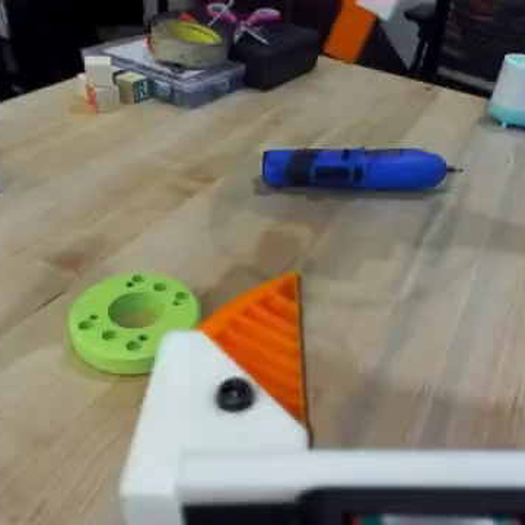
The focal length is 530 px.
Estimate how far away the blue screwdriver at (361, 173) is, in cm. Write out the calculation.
Real span ≈ 4.1 cm
Endpoints: (361, 149), (361, 188)
Span in pixels = 188 - 149 = 39 px
Distance = focal length · real span / span in pixels = 530 · 4.1 / 39 = 55.7 cm
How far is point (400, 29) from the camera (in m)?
2.239
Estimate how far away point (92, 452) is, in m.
0.304
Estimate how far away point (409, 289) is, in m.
0.458
